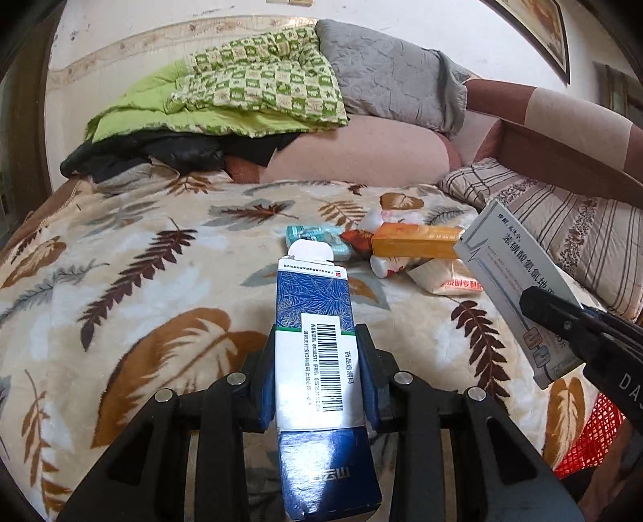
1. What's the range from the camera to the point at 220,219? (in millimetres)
I'd say 361 mm.
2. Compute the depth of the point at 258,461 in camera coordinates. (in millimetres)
Roughly 108 mm.
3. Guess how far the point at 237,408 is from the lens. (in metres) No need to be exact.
The point at 237,408 sits about 0.07 m away.
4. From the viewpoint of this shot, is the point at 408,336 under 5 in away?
no
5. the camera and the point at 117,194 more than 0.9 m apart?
no
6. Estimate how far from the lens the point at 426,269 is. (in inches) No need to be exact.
I'd say 10 in.
